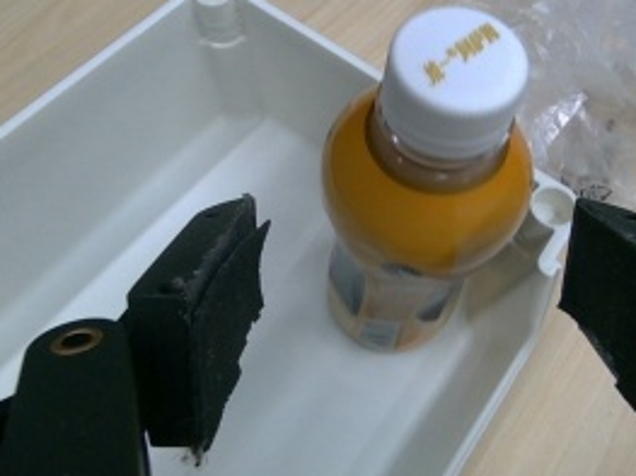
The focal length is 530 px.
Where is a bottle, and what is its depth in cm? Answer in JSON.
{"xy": [426, 158], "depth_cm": 11.6}
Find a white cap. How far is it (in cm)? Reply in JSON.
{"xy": [455, 78], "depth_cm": 10.5}
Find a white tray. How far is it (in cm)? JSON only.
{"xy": [184, 124], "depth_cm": 27.5}
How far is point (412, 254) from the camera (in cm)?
13.4
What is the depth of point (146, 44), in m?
0.23
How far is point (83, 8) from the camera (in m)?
0.33
